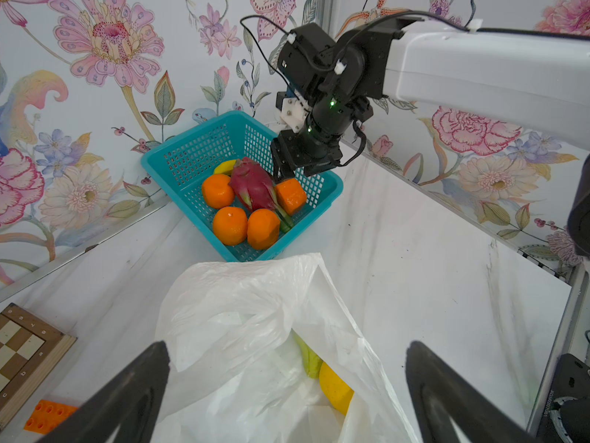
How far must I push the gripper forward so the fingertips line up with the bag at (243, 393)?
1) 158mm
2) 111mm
1) 158mm
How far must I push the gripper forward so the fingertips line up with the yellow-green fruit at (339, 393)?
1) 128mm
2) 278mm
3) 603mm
1) 128mm
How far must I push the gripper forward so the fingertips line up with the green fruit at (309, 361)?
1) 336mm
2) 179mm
2) 179mm
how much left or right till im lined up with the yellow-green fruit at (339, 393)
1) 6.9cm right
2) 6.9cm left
1) 6.9cm right
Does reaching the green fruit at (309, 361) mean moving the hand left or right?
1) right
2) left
1) right
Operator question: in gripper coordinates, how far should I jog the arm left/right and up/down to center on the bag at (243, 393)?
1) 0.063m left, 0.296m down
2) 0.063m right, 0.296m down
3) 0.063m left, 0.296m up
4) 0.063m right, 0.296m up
1) 0.063m left, 0.296m down
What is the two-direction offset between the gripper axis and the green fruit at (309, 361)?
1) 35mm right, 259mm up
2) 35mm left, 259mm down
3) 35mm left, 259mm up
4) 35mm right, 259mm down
4) 35mm right, 259mm down
